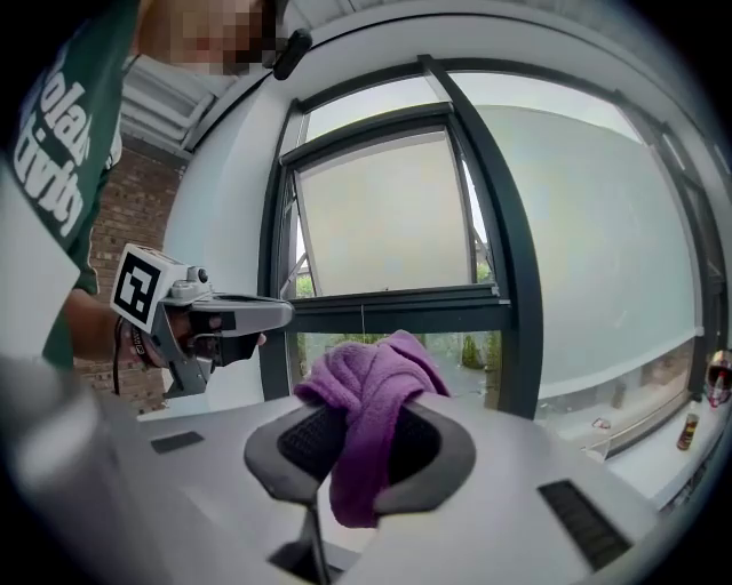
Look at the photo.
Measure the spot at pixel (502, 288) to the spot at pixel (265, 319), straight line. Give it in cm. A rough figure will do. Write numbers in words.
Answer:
fifty-three centimetres
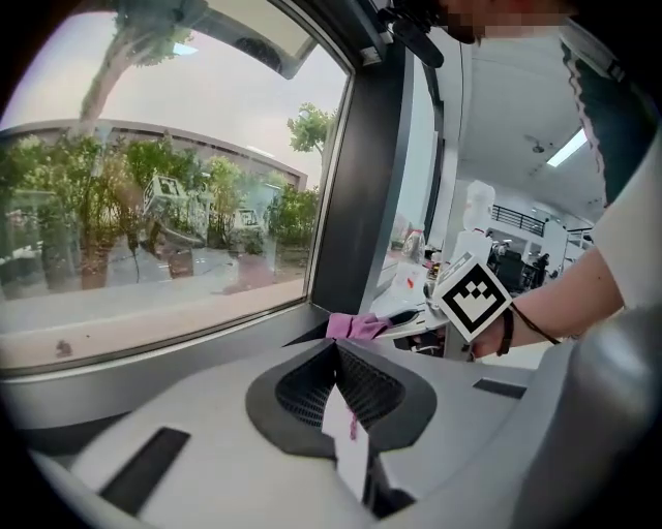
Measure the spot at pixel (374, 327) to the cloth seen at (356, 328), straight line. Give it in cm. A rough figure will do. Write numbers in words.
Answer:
three centimetres
